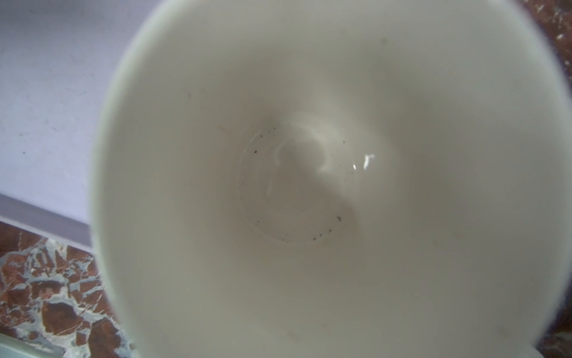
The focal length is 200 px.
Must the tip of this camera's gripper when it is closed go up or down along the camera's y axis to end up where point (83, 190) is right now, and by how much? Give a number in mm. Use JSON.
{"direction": "up", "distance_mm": 45}

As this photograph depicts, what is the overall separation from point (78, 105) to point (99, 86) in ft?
0.056

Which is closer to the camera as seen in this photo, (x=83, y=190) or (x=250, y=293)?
(x=250, y=293)

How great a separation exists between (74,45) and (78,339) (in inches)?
6.77

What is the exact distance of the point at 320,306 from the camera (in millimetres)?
78

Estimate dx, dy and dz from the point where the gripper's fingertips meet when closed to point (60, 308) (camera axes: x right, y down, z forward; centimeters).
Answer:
(-13.8, 2.7, 3.5)

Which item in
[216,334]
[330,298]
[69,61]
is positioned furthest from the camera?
[69,61]

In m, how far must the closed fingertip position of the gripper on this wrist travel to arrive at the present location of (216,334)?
0.051

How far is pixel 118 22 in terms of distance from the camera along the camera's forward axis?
12.0 cm

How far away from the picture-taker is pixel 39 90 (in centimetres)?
12.2

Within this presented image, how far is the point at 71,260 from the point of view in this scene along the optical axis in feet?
0.420

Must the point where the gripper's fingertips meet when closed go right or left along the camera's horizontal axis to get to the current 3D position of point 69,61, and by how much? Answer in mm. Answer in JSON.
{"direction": "left", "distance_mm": 124}

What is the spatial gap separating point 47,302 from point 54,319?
0.039 feet

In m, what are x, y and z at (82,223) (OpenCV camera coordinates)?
(-0.119, 0.025, 0.123)

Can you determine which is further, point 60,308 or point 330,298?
point 60,308

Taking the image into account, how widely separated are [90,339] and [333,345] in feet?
0.529

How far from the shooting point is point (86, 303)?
0.423ft

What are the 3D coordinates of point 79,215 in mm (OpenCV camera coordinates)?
(-121, 20, 124)

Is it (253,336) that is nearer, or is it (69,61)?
(253,336)

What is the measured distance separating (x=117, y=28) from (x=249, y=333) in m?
0.165

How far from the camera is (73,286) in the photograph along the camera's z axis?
5.06 inches

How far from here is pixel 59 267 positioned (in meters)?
0.128

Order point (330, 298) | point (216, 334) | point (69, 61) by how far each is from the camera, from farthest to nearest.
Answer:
point (69, 61) > point (330, 298) > point (216, 334)

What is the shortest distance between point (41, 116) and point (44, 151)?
2.0 centimetres

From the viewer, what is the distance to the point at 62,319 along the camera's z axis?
13.0 centimetres

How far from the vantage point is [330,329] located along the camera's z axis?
67 mm

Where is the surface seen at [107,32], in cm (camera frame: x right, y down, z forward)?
(-10.2, -8.3, 12.0)
